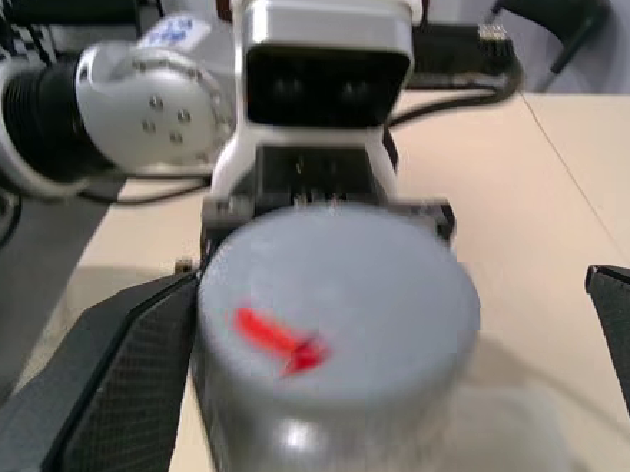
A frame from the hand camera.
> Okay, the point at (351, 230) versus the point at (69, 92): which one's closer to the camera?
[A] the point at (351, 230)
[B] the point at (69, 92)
A
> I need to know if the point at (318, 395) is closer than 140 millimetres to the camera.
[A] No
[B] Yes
B
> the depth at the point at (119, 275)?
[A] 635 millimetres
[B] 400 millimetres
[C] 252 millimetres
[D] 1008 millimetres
B
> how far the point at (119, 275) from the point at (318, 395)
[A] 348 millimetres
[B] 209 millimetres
A
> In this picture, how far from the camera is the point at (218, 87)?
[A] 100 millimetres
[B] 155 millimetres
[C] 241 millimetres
C
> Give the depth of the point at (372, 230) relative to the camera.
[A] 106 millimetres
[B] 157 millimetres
A
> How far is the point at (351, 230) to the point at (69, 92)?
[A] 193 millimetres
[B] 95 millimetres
A
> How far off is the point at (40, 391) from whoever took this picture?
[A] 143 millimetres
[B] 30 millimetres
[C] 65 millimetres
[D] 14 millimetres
C
